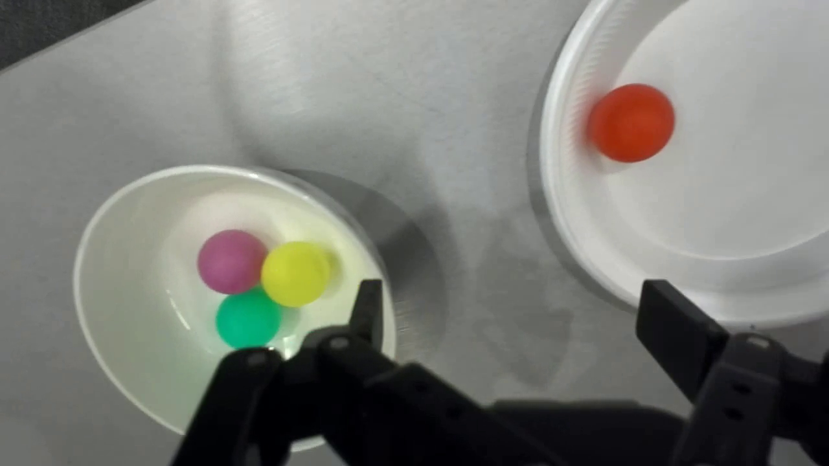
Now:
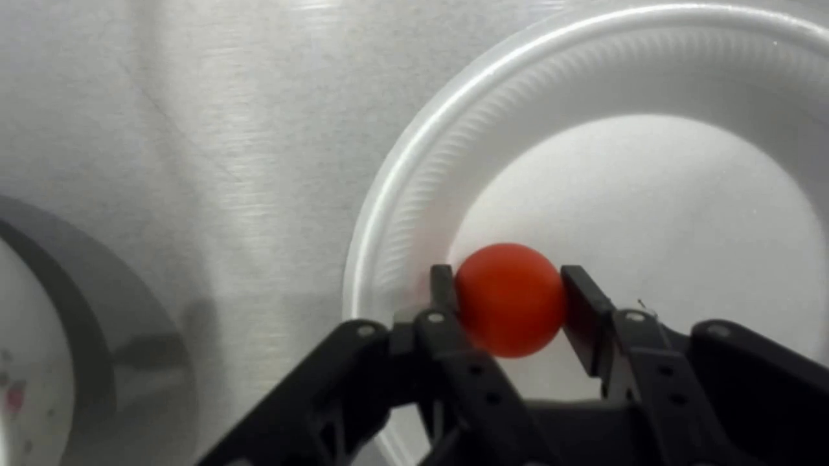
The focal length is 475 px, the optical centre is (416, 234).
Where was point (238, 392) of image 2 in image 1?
[469, 261]
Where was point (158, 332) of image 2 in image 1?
[408, 233]
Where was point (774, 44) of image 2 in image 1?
out of view
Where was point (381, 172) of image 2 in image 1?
[556, 77]
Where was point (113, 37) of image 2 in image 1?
[338, 38]
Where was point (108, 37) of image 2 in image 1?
[335, 39]
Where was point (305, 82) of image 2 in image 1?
[477, 29]
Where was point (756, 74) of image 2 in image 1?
out of view
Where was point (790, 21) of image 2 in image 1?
out of view
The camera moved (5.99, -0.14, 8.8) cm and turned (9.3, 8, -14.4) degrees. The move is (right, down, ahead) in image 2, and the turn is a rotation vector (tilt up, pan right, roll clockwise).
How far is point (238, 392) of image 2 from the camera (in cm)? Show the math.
In image 1: (469, 261)
Lens distortion: small
Corrected for the turn = (469, 261) rotated by (-9.3, -8, 14.4) degrees = (385, 343)
Shift in x = 385 - 238 = 147 px
Pixels from centre = 385 - 416 = -31 px
Depth = (focal length * move right - pixels from centre * move ahead) / shift = (475 * 5.99 - (-31) * 8.8) / 147 = (2845.25 - (-272.8)) / 147 = 3118.05 / 147 = 21.2 cm
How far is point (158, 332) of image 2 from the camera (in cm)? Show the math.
In image 1: (408, 233)
Lens distortion: small
Corrected for the turn = (408, 233) rotated by (-9.3, -8, 14.4) degrees = (332, 300)
Shift in x = 332 - 158 = 174 px
Pixels from centre = 332 - 416 = -84 px
Depth = (focal length * move right - pixels from centre * move ahead) / shift = (475 * 5.99 - (-84) * 8.8) / 174 = (2845.25 - (-739.2)) / 174 = 3584.45 / 174 = 20.6 cm
